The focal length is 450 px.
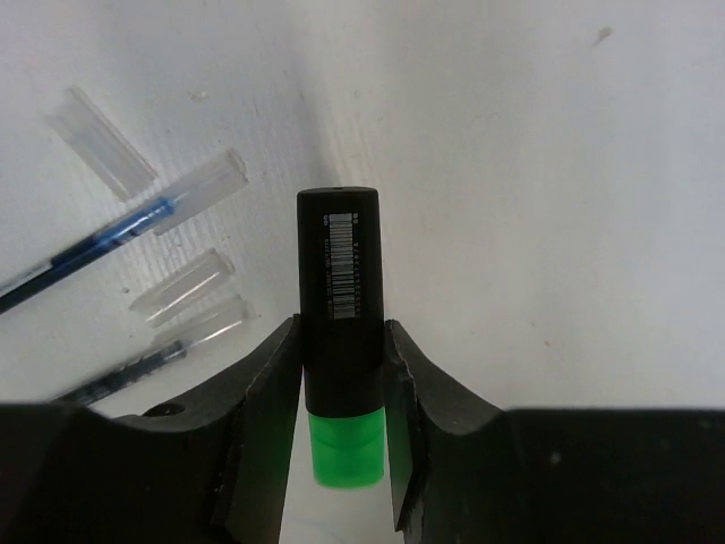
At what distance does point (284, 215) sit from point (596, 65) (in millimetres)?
156

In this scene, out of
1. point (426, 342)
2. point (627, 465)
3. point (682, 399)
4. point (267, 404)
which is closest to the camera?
point (627, 465)

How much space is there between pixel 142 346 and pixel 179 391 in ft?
0.09

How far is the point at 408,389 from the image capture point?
0.09 metres

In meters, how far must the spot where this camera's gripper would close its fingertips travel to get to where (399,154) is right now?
0.09

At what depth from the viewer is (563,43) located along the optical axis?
0.634ft

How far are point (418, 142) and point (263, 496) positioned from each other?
16.0 cm

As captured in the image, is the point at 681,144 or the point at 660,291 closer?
the point at 681,144

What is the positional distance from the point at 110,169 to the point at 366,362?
0.13 metres

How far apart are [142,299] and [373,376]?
4.58 inches

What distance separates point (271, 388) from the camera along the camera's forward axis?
0.09m

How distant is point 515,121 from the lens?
7.89 inches

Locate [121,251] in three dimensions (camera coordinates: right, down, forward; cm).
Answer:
(-10.3, -1.2, 18.8)

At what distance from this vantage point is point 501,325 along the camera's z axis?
0.23 metres

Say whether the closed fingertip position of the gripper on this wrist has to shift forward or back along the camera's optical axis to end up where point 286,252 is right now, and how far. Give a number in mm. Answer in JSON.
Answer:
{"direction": "forward", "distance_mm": 51}

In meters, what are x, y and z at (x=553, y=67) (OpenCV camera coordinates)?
(0.085, -0.094, 0.196)

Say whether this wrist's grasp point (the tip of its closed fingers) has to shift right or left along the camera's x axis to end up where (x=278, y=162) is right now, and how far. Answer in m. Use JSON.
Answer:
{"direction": "left", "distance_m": 0.030}

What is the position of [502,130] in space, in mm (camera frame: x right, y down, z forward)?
(63, -67, 200)

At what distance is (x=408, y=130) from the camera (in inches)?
7.62

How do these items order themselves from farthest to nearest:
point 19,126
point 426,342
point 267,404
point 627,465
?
1. point 426,342
2. point 19,126
3. point 267,404
4. point 627,465

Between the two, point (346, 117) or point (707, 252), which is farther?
point (707, 252)

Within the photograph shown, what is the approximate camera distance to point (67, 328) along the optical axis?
19.4 centimetres

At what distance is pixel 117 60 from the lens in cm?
16.7

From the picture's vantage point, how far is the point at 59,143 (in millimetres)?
172

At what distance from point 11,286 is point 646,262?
0.30m

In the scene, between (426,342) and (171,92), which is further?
(426,342)

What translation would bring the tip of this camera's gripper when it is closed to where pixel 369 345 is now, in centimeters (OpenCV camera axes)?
(0.8, 0.5, -0.8)
